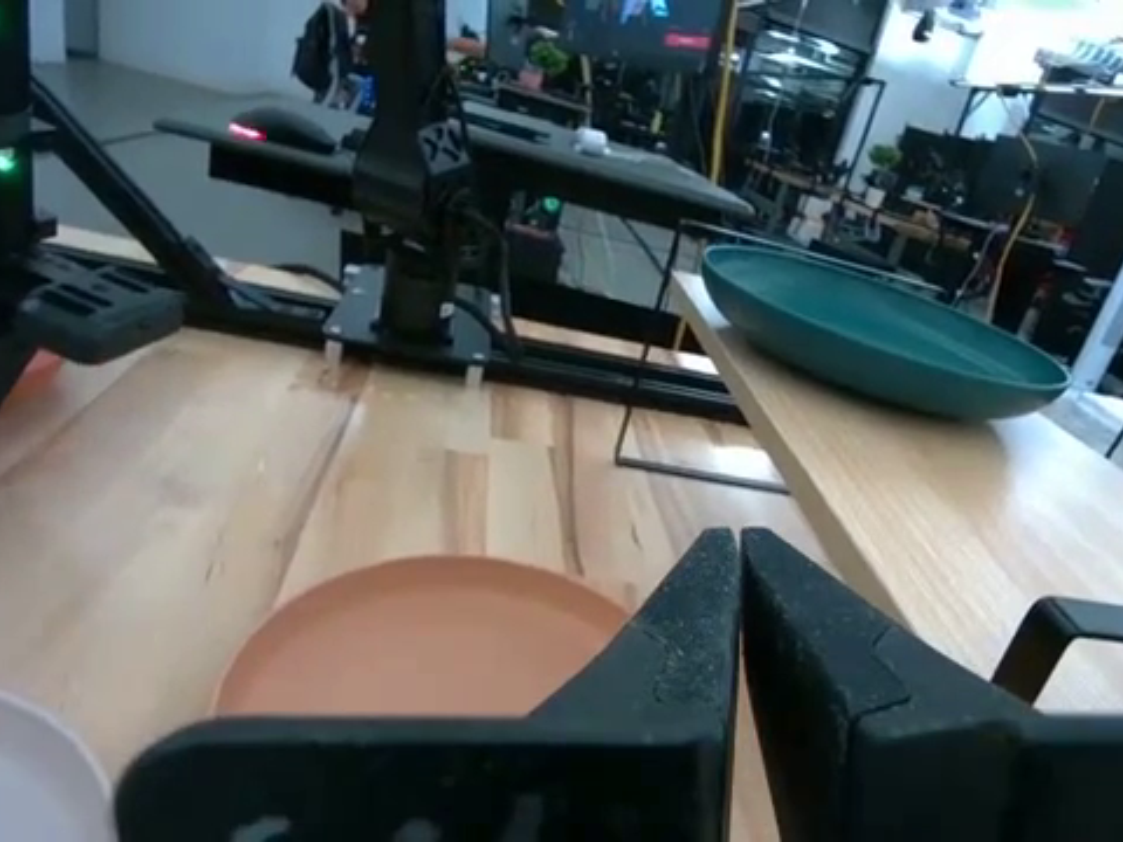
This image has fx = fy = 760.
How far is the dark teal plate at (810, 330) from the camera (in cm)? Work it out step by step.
Real size ≈ 17.3 cm
Edge pixels: (702, 275), (1049, 401)
Size in the image = √((1049 − 702)² + (401 − 275)²) = 369 px
Depth = focal length × real size / size in the image = 760 × 17.3 / 369 = 35.6 cm
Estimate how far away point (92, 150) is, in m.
0.513
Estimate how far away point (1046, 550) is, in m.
0.251
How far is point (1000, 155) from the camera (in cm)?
413.7
